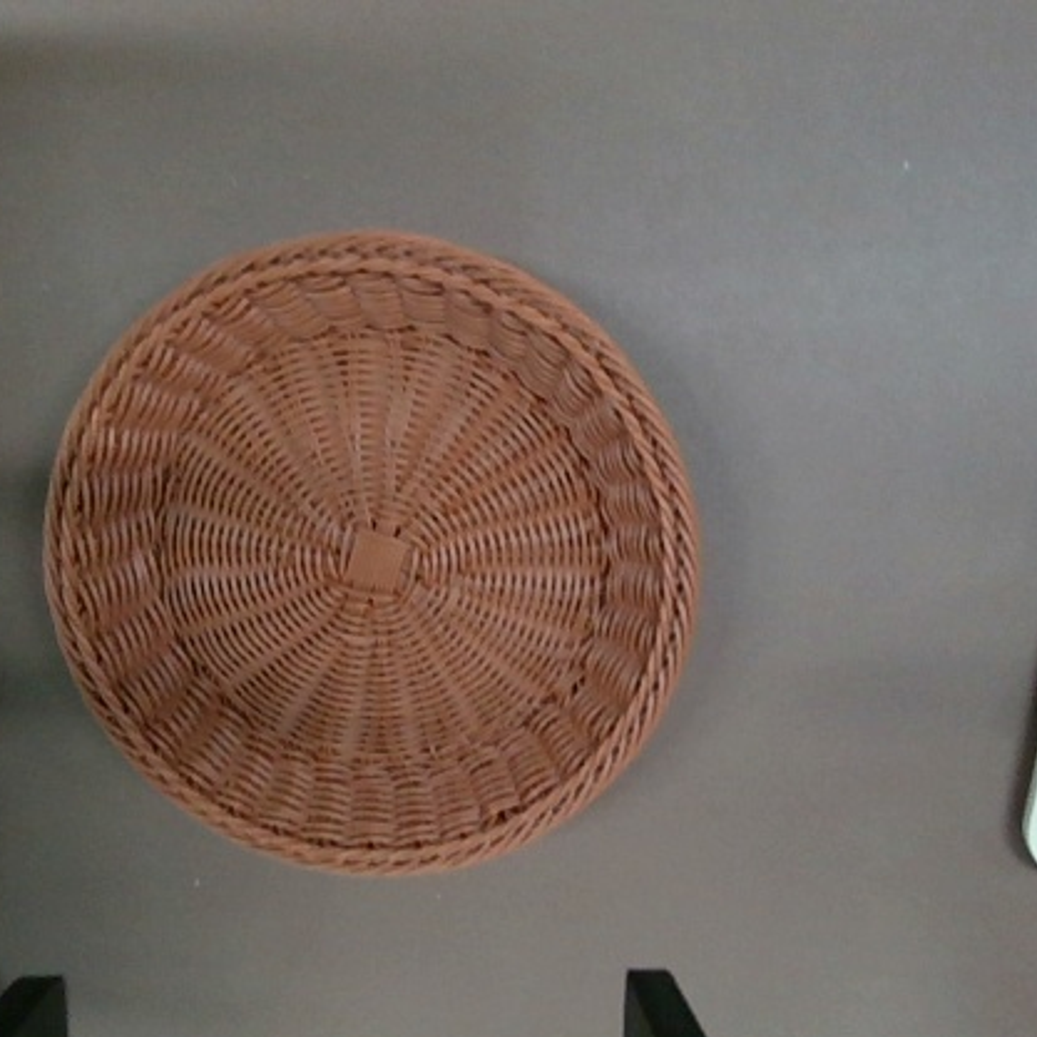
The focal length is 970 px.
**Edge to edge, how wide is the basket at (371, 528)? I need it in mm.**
287 millimetres, roughly.

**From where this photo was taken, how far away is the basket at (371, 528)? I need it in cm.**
Depth: 46.1 centimetres.

